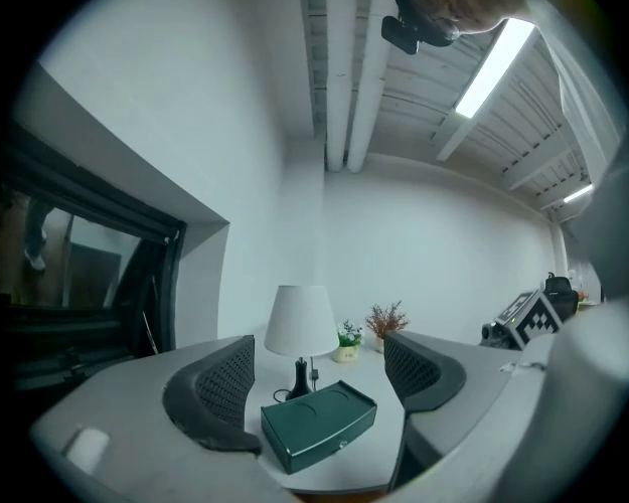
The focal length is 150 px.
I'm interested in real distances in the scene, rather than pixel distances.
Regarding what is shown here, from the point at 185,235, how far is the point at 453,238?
2209 millimetres

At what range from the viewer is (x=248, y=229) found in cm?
79.1

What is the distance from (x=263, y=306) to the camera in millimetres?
1033

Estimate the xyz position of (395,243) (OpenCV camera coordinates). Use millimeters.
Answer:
(740, -71, 1298)

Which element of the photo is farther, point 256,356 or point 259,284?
point 259,284

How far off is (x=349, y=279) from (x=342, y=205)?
68.9 centimetres

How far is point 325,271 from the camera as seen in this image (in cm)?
128.4

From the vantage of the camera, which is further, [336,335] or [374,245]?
[374,245]

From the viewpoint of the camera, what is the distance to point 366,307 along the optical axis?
120.4cm

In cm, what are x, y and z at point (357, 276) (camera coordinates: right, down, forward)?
(37.2, 21.2, 126.2)

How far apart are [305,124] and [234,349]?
5.547 feet

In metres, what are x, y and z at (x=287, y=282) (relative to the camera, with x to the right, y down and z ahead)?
(-0.210, 0.237, 1.142)

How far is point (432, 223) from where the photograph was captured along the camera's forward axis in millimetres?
1313

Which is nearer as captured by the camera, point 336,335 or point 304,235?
point 336,335

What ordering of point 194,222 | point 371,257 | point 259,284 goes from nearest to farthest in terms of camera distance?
point 194,222 → point 259,284 → point 371,257

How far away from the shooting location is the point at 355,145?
1163 millimetres

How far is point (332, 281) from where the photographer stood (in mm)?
1265

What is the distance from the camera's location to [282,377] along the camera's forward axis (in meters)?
0.451

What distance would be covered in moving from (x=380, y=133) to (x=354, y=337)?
6.588 feet

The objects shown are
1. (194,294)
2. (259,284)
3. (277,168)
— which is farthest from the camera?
(277,168)

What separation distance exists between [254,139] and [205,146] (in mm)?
415

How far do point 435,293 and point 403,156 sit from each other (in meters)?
1.446

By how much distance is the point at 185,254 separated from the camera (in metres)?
0.608
